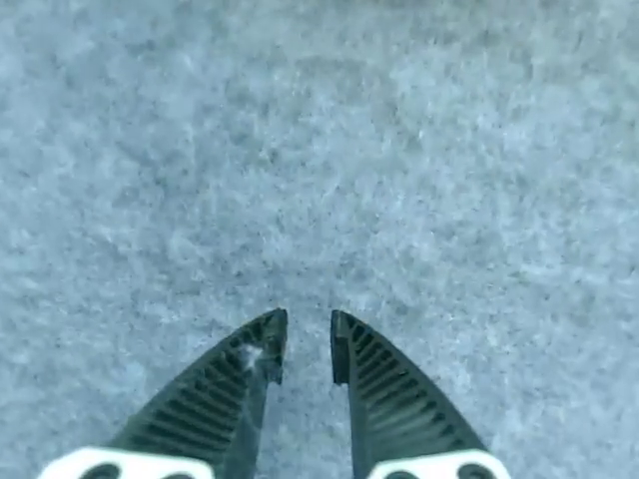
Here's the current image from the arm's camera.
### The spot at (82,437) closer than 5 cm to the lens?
no

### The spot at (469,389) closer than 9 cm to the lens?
no

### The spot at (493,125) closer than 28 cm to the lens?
yes

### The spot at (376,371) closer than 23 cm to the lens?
yes

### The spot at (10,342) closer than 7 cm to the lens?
no

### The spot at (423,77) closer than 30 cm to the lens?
yes

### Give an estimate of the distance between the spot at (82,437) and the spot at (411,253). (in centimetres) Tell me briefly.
Straight line: 11.2 cm.

